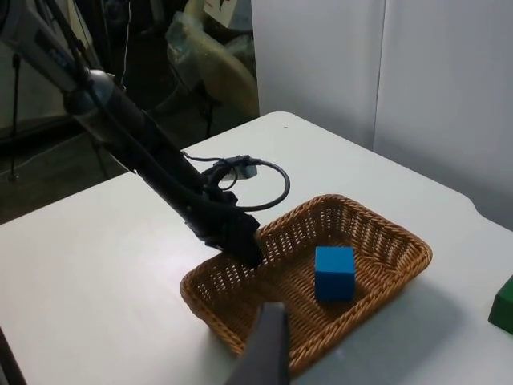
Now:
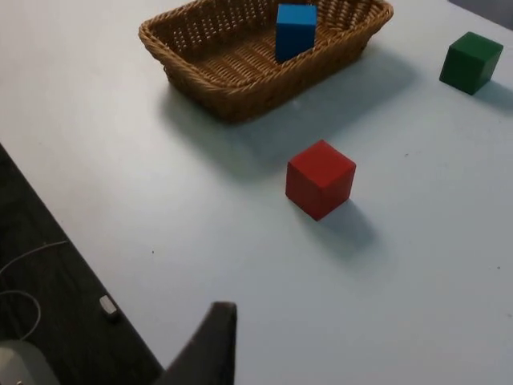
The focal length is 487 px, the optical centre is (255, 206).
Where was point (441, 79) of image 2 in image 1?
[490, 321]
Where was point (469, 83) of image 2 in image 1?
out of view
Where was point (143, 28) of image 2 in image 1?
[184, 284]
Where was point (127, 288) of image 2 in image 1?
out of view
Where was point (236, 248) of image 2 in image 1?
out of view
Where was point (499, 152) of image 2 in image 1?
out of view
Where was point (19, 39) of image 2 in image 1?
[63, 276]
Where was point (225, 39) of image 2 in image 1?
[263, 274]
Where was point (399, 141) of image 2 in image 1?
out of view
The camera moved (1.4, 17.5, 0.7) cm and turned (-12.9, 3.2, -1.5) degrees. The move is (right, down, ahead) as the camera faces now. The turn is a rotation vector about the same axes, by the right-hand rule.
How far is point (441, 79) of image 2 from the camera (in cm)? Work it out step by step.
In image 1: (490, 321)
Lens distortion: small
With the camera's turn undone = (490, 321) rotated by (12.9, -3.2, 1.5) degrees = (450, 213)
Disparity in y = 213 − 79 = 134 px
Pixels from centre = 213 − 206 = 7 px
Depth = (focal length × move down − pixels from centre × move ahead) ÷ disparity = (487 × 17.5 − 7 × 0.7) ÷ 134 = (8522.5 − 4.9) ÷ 134 = 8517.6 ÷ 134 = 63.6 cm
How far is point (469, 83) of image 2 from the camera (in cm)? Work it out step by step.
In image 1: out of view, so can't triangulate
Depth by eye ≈ 62.3 cm
